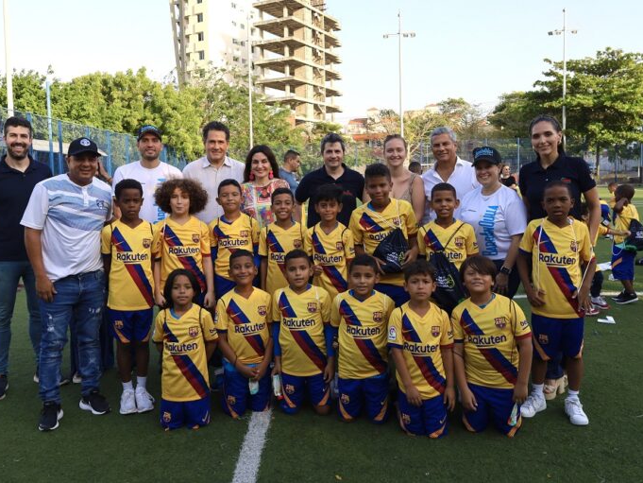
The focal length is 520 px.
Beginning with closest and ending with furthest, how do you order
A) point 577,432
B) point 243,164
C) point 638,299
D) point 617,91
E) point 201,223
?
point 577,432
point 201,223
point 243,164
point 638,299
point 617,91

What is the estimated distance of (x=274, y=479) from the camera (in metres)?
2.93

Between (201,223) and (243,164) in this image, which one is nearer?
(201,223)

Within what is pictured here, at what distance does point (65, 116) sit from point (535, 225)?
86.3ft

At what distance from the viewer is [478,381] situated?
350 cm

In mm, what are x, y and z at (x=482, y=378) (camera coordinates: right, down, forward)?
(1072, 916, 3494)

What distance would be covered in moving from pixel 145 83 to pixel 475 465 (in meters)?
30.6

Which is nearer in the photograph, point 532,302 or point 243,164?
point 532,302

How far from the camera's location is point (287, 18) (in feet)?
202

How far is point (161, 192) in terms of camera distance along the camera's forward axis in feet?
13.4

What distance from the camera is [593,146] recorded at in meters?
37.1

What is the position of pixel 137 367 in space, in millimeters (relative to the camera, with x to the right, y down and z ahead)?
(-1423, 970, 3946)

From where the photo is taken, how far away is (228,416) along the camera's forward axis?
3.80 meters

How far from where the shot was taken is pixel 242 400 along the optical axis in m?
3.80

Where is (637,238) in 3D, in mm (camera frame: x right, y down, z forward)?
(4259, -38, 7107)

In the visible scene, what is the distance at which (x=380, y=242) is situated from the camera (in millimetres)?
4001

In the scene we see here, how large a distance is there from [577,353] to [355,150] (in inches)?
1250

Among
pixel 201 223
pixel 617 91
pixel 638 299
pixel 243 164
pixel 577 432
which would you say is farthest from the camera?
pixel 617 91

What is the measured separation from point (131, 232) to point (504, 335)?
9.03 feet

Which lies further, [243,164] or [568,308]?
[243,164]

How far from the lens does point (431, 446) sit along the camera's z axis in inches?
129

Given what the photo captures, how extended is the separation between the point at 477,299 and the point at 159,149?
2.96 metres

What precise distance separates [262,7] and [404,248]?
67.0 m
